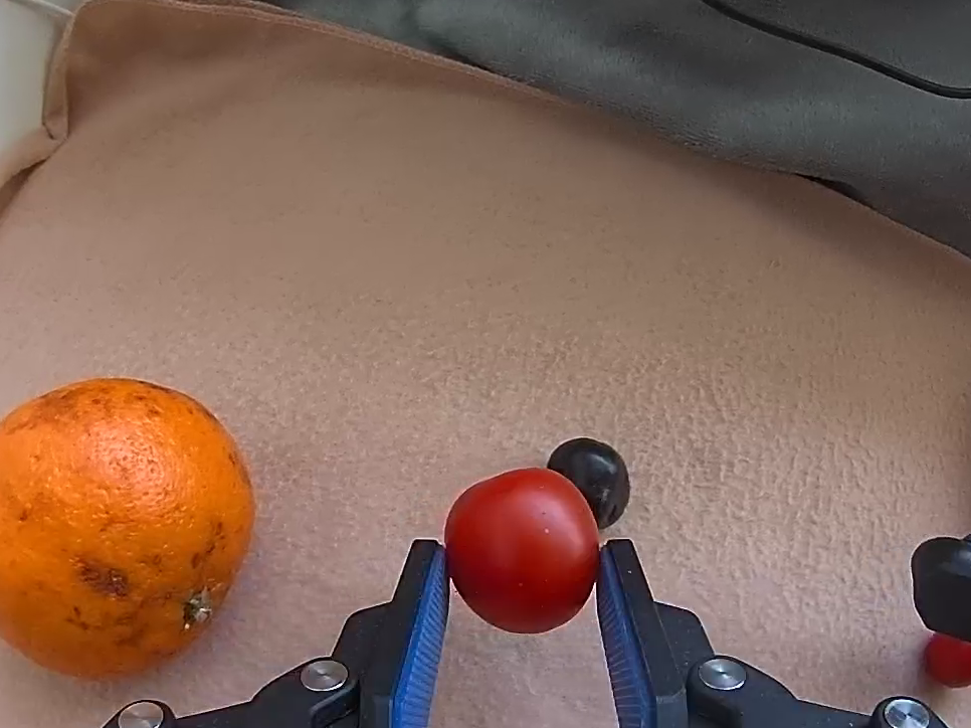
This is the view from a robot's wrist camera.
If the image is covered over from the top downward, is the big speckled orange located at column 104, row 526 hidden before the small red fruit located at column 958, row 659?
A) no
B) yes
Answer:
B
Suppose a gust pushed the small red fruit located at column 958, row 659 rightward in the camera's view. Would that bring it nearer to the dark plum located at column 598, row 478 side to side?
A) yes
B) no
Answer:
B
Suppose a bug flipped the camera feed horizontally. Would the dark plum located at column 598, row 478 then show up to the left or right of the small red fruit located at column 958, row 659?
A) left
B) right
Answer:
B
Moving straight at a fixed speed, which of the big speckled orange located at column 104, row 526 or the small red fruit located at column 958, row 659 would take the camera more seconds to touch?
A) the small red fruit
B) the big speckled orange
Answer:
A
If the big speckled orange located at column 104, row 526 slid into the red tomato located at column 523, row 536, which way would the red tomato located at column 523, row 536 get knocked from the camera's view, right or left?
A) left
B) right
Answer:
B
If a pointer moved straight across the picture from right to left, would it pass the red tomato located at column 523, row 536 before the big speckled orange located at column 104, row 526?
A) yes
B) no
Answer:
A
